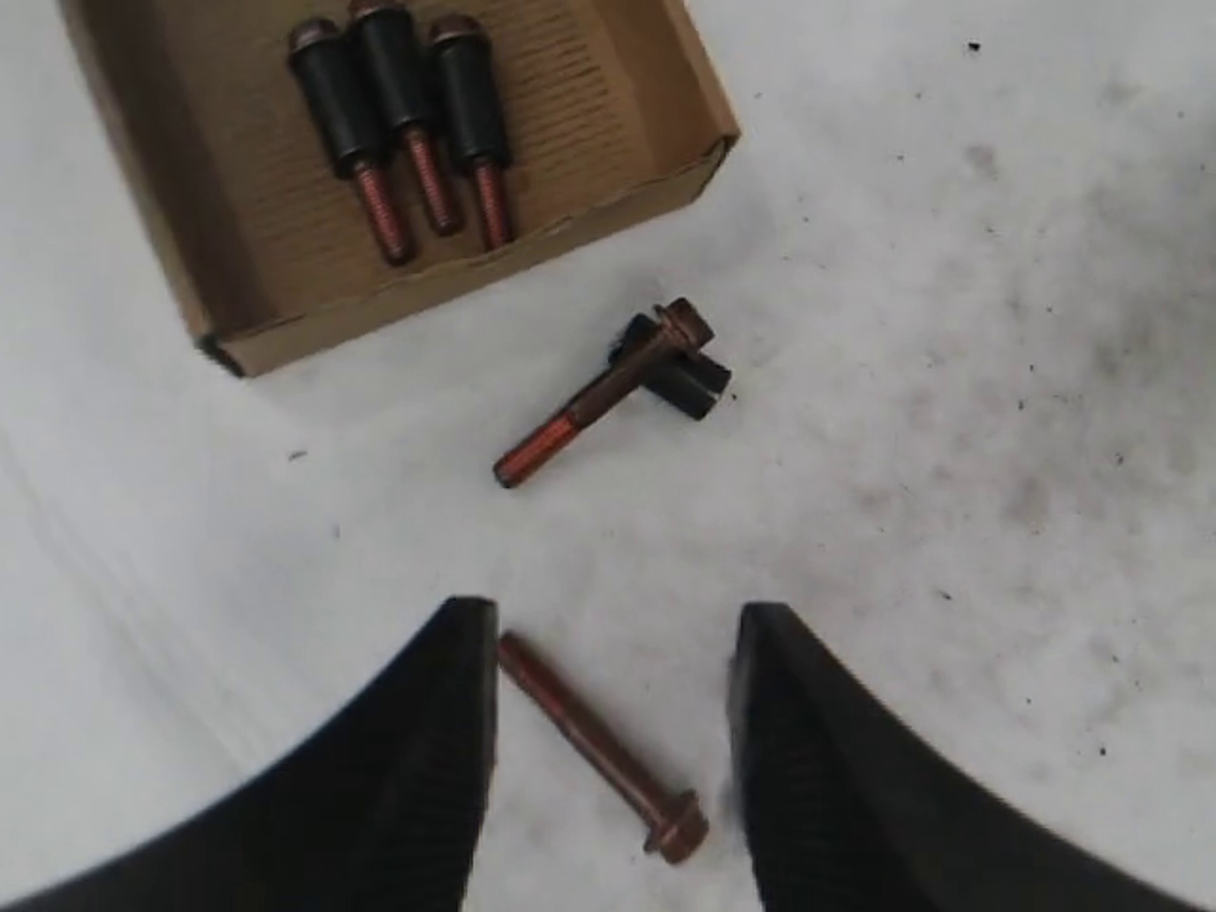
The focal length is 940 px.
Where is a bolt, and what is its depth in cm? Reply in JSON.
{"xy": [681, 333], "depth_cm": 26.1}
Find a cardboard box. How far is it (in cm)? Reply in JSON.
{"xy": [622, 122], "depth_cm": 29.7}
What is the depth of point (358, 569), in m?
0.263
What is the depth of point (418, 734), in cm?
8.3
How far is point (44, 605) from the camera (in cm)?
25.2
